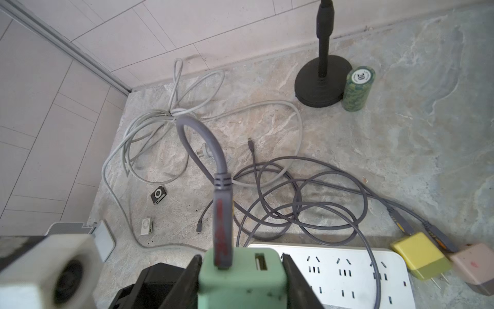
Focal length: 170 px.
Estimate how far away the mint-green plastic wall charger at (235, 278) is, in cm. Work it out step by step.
Physical span ≈ 3.8 cm
Edges: (198, 278), (286, 278)
Span in pixels = 286 − 198 = 88 px
Depth = focal length × physical span ÷ span in pixels = 170 × 3.8 ÷ 88 = 7.3 cm
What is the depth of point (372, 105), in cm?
33.5
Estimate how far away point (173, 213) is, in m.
0.450
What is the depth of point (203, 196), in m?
0.427
